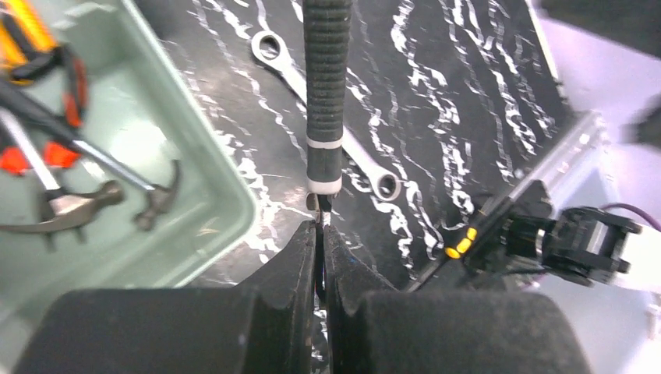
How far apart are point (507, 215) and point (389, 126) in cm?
24.0

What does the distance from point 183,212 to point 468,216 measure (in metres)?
0.372

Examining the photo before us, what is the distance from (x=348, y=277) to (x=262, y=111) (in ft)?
0.936

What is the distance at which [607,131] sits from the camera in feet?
1.942

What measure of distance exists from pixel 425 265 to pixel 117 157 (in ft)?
1.220

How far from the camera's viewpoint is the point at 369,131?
39.8cm

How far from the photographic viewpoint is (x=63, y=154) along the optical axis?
257 mm

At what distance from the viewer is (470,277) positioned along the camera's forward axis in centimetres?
48.1

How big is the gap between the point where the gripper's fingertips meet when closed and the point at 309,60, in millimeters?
81

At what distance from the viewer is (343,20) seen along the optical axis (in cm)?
7.9

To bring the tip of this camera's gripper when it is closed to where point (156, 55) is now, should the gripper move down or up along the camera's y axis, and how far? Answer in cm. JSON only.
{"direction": "up", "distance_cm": 10.2}

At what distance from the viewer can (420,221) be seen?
43.8 cm

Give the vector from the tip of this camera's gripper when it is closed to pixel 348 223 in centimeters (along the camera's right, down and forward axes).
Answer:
(3.0, 2.0, 24.3)

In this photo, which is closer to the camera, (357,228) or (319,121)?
(319,121)

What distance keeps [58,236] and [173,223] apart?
0.087 m

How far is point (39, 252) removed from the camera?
0.873ft

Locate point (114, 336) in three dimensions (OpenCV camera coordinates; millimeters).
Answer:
(-19, 13, 31)

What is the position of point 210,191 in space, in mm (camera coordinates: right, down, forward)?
(-108, 1, 317)

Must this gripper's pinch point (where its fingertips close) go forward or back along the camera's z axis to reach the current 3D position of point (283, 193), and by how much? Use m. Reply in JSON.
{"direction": "forward", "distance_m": 0.208}

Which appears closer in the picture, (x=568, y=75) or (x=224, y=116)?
(x=224, y=116)

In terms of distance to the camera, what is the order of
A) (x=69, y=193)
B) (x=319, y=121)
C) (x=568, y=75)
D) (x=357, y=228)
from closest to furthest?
(x=319, y=121) < (x=69, y=193) < (x=357, y=228) < (x=568, y=75)

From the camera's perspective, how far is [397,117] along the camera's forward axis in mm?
413

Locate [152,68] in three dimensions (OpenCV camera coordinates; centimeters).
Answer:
(-11.6, -8.3, 22.6)

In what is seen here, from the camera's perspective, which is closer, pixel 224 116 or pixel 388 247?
pixel 224 116

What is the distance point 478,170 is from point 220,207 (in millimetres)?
363

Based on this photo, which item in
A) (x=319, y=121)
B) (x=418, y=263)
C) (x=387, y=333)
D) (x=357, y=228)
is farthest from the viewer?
(x=418, y=263)

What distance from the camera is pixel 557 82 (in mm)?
546
